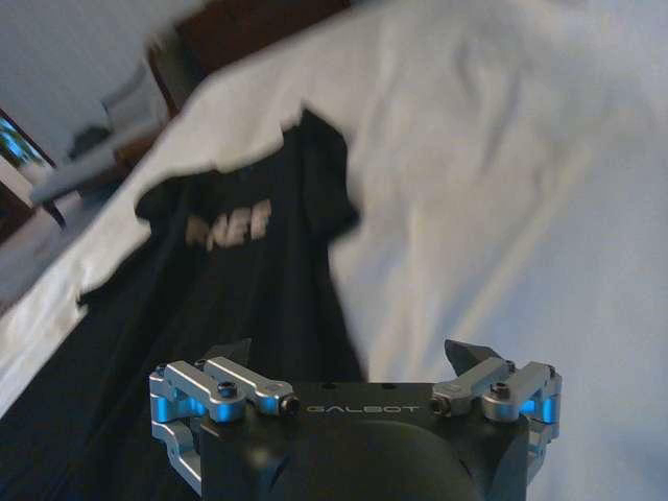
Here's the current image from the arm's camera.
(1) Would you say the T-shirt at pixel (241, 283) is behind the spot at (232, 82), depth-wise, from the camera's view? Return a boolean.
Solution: False
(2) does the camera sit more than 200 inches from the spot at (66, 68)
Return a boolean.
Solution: False
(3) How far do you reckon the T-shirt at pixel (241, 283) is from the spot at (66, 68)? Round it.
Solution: Roughly 159 inches
